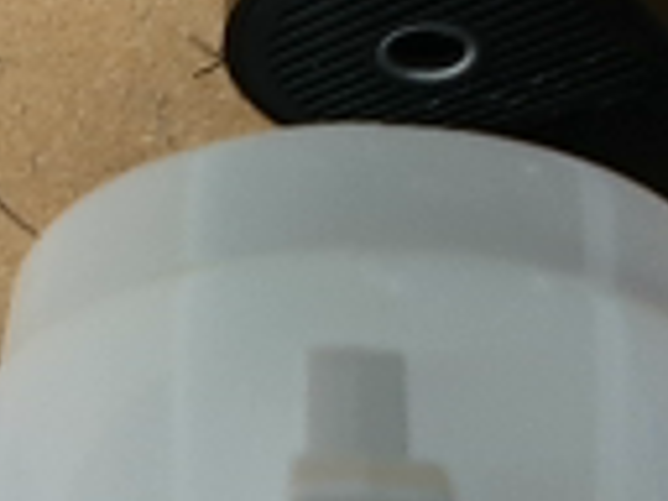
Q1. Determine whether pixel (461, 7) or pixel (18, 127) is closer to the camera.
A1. pixel (461, 7)

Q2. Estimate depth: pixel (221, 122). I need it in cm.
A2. 55.3

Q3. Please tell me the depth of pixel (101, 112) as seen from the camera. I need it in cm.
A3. 55.1

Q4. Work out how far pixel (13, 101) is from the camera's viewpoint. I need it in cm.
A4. 54.7

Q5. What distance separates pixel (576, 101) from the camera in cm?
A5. 48.3

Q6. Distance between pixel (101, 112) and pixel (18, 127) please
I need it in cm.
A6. 3.3

